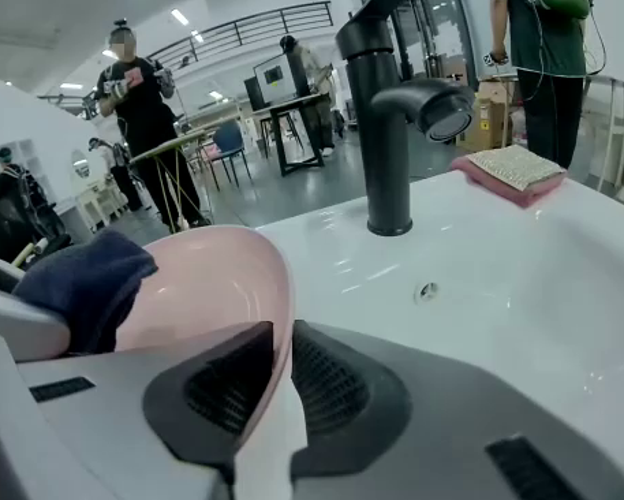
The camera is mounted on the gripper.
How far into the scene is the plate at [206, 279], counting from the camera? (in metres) 0.18 m
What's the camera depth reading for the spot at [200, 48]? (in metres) 2.84 m
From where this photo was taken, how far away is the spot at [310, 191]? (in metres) 1.67 m
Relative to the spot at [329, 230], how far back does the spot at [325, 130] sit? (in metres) 2.09 m
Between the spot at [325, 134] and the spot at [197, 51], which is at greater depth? the spot at [197, 51]
